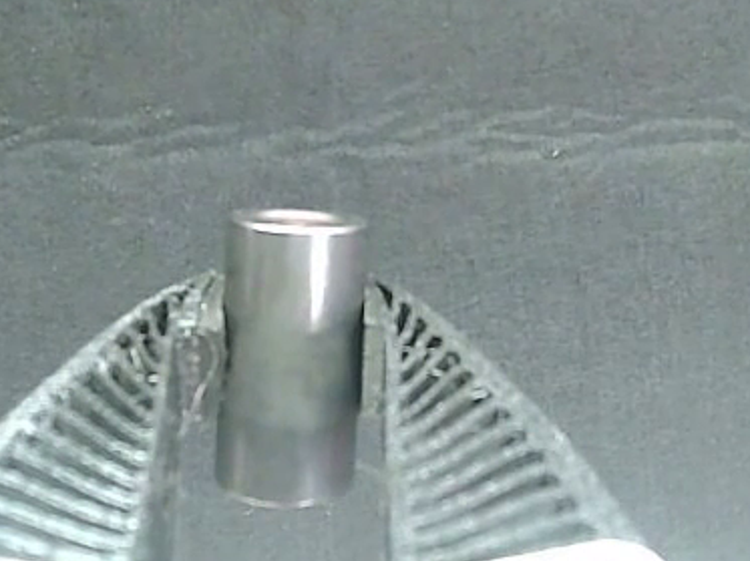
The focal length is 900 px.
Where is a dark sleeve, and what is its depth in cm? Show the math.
Position in the image: (296, 358)
Edges: (229, 354), (363, 360)
Span in pixels = sqrt((363 - 229)^2 + (360 - 354)^2) = 134 px
True span ≈ 1.9 cm
Distance = focal length * true span / span in pixels = 900 * 1.9 / 134 = 12.8 cm
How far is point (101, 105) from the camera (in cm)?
27.5
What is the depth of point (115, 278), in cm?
27.2
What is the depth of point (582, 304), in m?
0.295
